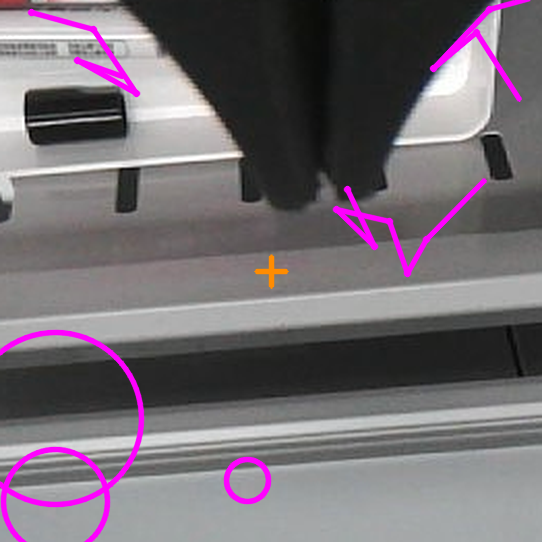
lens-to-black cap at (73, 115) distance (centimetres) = 36.2
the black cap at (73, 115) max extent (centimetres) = 3.7
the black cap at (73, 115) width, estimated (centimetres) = 2.0
